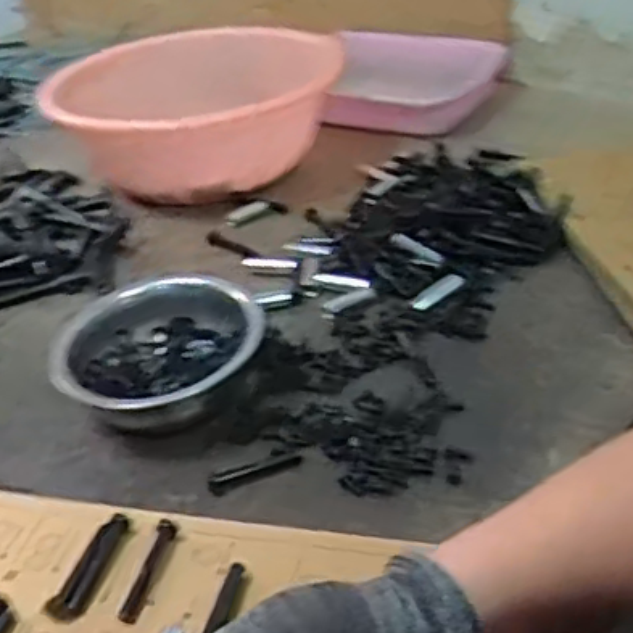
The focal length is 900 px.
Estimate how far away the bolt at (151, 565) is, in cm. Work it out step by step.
Edges: (171, 520), (125, 623)
Physical span ≈ 7.3 cm
Apparent span = √((171 - 125)² + (623 - 520)²) = 113 px
Distance from the camera = focal length · physical span / apparent span = 900 · 7.3 / 113 = 58.1 cm
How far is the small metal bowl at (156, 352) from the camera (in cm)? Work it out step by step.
Edges: (48, 349), (259, 349)
Physical span ≈ 17.9 cm
Apparent span = 259 - 48 = 211 px
Distance from the camera = focal length · physical span / apparent span = 900 · 17.9 / 211 = 76.4 cm
